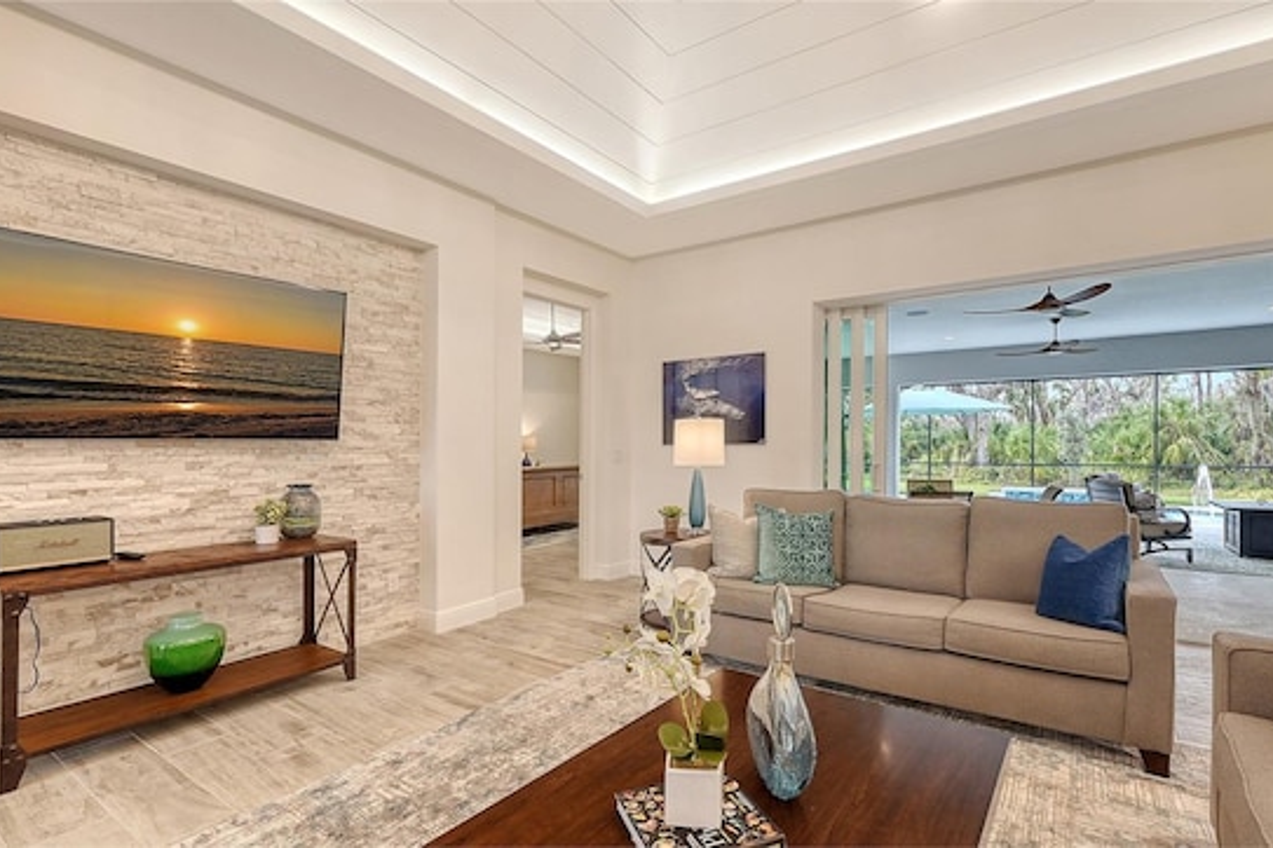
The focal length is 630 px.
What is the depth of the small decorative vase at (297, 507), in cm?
332.2
